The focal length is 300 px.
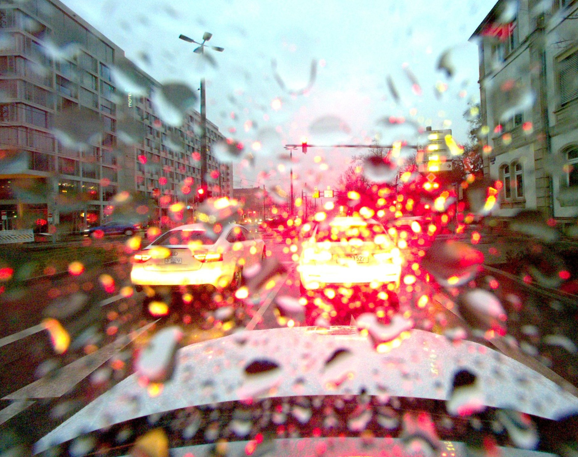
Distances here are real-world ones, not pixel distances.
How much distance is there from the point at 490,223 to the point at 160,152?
2793 inches

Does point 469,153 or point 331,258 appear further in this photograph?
point 469,153

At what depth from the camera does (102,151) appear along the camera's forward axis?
57967 mm

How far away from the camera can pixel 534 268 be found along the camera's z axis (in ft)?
19.8

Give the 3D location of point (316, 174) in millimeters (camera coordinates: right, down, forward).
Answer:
(6478, -12115, 68301)

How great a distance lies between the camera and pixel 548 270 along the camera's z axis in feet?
18.5

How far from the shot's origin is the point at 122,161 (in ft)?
206

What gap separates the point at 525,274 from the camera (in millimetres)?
6310

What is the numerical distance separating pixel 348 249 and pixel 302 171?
64863 mm

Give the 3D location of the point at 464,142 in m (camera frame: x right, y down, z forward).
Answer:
(9.10, -4.37, 14.35)

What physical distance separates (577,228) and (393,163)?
8539 millimetres

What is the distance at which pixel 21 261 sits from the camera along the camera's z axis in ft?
43.3

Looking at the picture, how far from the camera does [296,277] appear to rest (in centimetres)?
505

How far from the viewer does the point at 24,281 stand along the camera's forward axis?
7934mm

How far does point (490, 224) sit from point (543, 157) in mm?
5581

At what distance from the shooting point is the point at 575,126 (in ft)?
33.4

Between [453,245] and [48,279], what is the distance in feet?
45.2

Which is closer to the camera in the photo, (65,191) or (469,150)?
(469,150)

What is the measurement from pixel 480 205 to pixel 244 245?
13266 millimetres

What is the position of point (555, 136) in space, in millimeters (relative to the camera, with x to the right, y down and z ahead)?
(11298, -3840, 11258)

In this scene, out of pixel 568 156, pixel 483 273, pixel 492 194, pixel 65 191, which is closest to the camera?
pixel 483 273

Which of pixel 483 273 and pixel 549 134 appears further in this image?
pixel 549 134

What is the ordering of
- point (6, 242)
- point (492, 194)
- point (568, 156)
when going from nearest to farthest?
1. point (568, 156)
2. point (492, 194)
3. point (6, 242)
